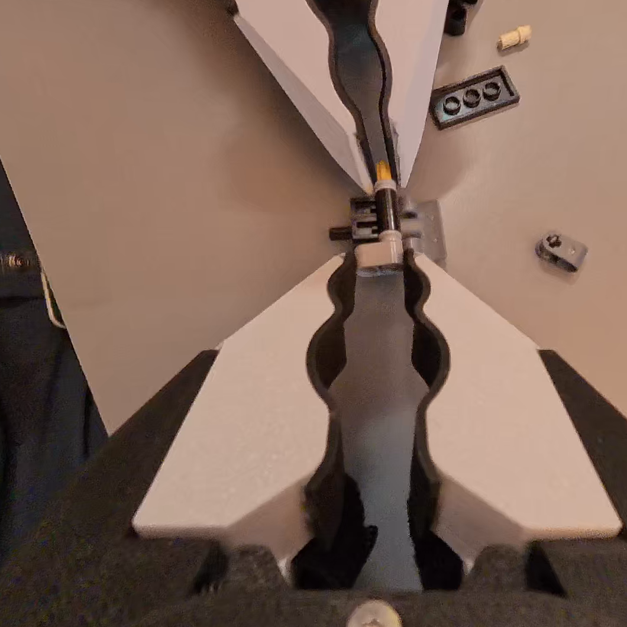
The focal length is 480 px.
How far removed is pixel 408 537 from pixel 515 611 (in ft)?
0.335

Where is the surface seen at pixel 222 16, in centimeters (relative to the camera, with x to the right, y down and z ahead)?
(-3.7, -12.6, 20.8)

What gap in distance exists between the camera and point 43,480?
0.842 ft

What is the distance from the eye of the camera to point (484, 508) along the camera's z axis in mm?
64

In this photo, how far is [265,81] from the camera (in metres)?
0.195

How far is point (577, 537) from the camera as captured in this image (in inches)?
2.32

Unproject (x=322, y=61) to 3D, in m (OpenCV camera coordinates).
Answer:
(0.004, -0.071, 0.135)

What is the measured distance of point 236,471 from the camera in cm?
7.3

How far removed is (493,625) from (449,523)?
23mm

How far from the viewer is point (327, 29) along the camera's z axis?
131 millimetres

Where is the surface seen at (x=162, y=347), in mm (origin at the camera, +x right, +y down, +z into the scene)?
(-51, 12, 177)

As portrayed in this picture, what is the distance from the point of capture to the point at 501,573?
56mm

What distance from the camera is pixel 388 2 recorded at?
0.127 m

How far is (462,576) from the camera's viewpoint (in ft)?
0.453
